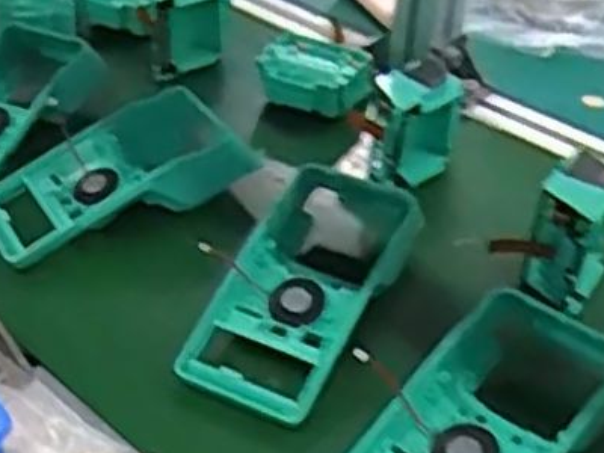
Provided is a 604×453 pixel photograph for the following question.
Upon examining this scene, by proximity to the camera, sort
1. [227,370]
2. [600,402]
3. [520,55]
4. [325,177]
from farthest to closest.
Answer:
[520,55], [325,177], [227,370], [600,402]

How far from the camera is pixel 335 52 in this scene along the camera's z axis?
32.19 inches

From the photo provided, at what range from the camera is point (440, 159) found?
733 millimetres

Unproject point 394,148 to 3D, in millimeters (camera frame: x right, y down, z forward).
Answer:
(63, -53, 709)

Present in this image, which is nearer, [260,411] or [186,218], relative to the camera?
[260,411]

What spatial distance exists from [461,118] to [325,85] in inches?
4.02

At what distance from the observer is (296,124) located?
80.2 cm

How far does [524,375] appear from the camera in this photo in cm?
62.4

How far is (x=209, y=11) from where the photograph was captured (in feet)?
2.71

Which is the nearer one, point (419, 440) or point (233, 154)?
point (419, 440)

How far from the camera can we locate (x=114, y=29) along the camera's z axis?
865 mm

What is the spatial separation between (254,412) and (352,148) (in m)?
0.30

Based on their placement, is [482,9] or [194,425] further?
[482,9]

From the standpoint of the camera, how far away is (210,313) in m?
0.59

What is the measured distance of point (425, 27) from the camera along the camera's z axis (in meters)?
0.80

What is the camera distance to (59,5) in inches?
34.40

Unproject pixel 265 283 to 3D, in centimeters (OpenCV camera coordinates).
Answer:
(-2.3, 3.5, 61.9)

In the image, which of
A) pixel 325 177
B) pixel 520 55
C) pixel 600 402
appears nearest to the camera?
pixel 600 402

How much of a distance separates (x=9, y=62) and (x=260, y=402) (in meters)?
0.38

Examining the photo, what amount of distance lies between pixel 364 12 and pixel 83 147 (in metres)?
0.39

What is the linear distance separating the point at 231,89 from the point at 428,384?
1.231 ft

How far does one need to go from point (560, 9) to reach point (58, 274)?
1.625ft

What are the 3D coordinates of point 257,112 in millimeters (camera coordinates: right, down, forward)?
(-37, -92, 824)
